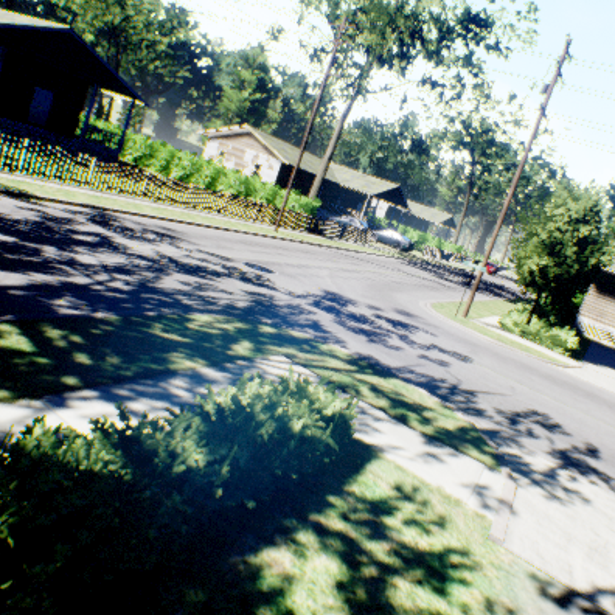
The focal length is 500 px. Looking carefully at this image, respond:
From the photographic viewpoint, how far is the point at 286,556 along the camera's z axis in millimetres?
4633

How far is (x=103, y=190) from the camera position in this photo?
21551 millimetres

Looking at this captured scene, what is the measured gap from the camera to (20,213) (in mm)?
13697

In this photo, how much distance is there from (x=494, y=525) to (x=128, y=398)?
14.9 ft

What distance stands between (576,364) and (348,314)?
10194 mm

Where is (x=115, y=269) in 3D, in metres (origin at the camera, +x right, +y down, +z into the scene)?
(-4.06, -0.88, 11.49)

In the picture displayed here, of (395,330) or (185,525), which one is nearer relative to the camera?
(185,525)

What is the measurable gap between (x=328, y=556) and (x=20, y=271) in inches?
303

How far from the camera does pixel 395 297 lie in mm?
19993

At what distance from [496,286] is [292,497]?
45216 mm

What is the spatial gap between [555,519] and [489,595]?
87.7 inches

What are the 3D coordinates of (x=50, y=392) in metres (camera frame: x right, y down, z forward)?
(-2.70, 0.87, 5.91)

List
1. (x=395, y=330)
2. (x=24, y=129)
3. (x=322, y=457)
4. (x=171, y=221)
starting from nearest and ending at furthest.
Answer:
(x=322, y=457) → (x=395, y=330) → (x=171, y=221) → (x=24, y=129)

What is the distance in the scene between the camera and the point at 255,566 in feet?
14.6

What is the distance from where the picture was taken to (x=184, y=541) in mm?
4201

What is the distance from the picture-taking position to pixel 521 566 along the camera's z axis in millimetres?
5390

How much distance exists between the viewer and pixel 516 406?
10867 mm

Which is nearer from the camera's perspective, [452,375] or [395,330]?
[452,375]

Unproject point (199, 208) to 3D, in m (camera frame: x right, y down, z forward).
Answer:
(-5.57, -5.35, 27.28)

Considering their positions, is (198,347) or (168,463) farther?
(198,347)

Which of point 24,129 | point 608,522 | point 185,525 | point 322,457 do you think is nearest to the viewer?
point 185,525

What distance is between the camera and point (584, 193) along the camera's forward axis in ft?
57.0

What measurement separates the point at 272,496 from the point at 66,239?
9.54 meters
